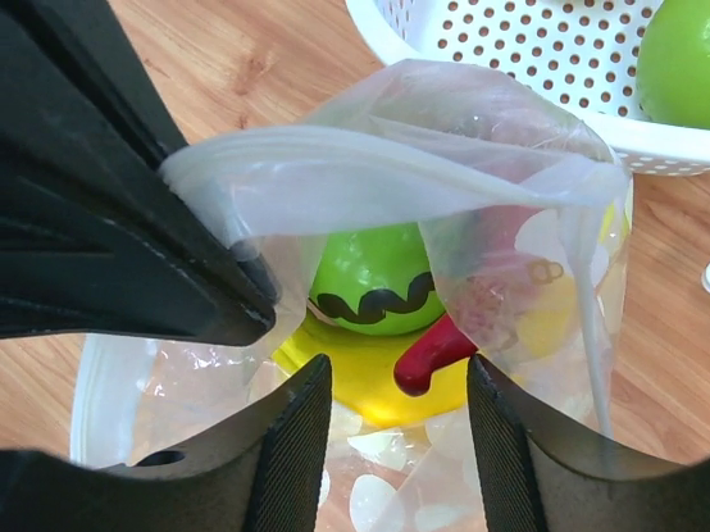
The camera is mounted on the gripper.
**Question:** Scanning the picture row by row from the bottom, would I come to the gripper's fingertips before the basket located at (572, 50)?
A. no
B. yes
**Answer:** B

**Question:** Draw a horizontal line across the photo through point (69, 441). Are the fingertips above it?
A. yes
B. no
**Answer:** A

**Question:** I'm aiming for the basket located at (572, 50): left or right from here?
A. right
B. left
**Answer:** A

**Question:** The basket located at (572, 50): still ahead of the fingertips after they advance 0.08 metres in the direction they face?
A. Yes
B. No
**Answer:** A

